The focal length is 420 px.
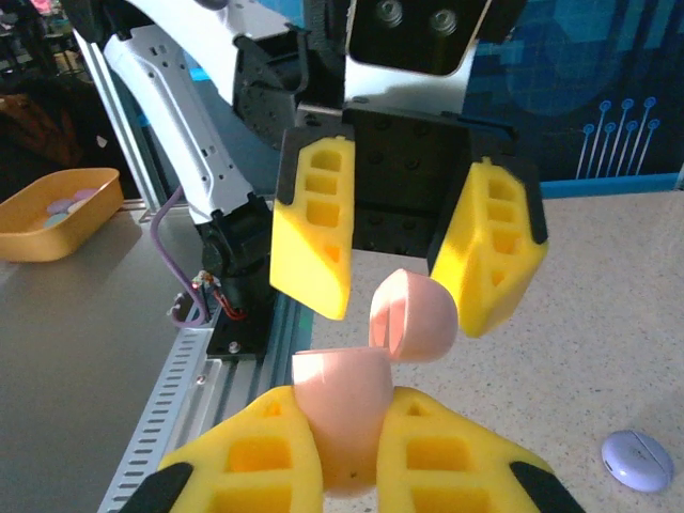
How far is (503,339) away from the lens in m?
0.480

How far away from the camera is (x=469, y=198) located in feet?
0.501

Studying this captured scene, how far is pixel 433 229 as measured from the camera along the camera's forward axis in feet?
0.645

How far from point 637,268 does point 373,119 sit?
551mm

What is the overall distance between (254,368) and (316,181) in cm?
37.8

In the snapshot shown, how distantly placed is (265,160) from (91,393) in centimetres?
48.3

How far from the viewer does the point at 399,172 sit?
0.183m

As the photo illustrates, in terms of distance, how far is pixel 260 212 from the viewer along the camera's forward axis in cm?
47.6

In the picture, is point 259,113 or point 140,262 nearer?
point 259,113

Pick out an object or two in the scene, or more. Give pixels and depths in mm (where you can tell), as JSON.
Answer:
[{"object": "round lavender case", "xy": [636, 460], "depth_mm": 337}, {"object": "yellow tray", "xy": [53, 214]}, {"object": "raised lid", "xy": [415, 316], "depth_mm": 97}]

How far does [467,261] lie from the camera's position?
14.3 centimetres

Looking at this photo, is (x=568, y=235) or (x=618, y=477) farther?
(x=568, y=235)

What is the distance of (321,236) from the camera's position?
13.0cm

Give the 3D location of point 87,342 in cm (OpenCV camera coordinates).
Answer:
(-33.0, 10.5, 53.4)

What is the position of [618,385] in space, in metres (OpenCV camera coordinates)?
(0.277, 0.126, 0.418)

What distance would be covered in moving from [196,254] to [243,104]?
1.436 feet

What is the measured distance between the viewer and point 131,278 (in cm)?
64.0

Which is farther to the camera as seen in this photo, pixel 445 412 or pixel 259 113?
pixel 259 113
